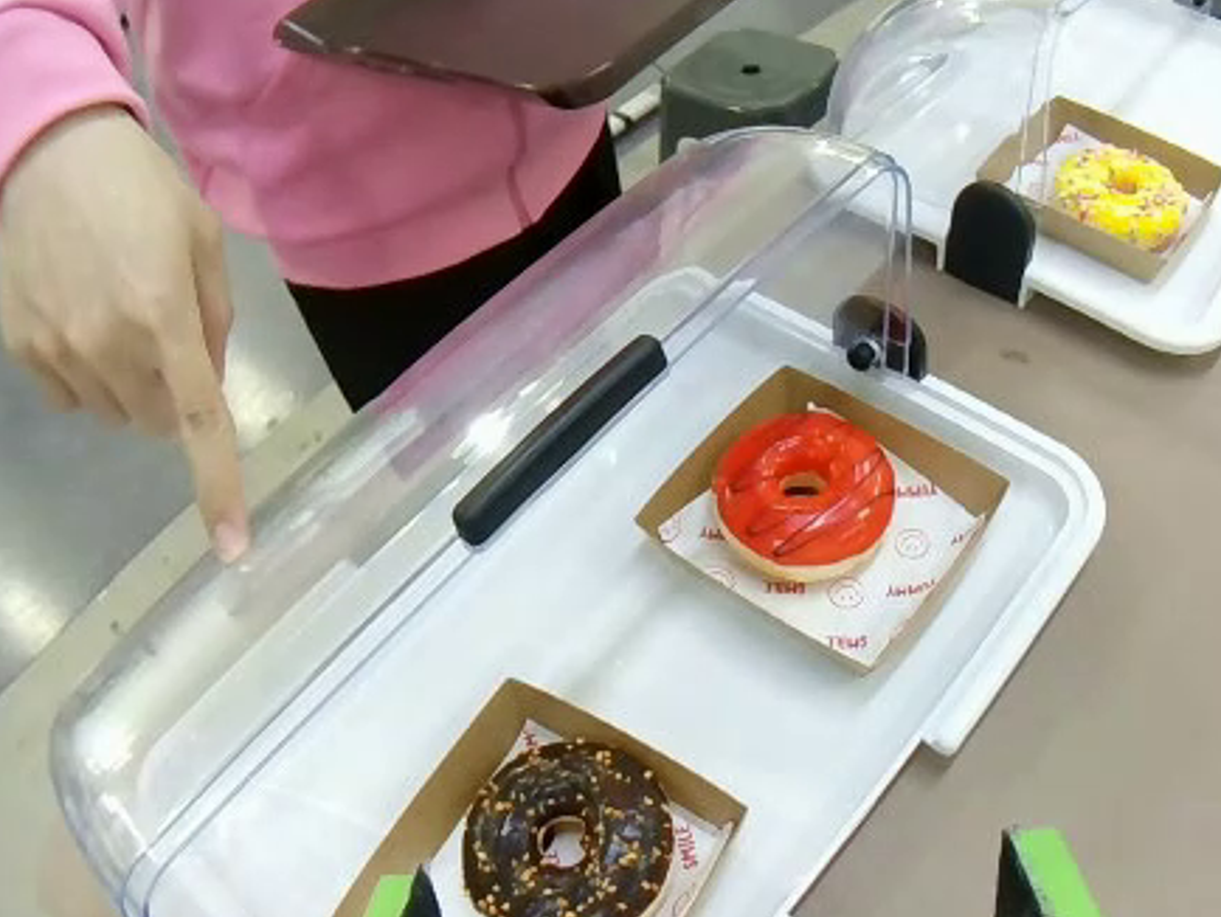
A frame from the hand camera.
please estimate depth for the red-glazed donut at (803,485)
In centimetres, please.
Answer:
approx. 51.1 cm
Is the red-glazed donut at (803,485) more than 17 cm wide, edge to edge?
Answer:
no
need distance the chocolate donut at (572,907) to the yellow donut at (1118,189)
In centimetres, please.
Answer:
approx. 55.6 cm
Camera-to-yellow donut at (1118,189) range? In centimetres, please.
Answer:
approx. 61.2 cm
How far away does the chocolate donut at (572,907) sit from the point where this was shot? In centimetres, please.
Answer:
approx. 39.9 cm
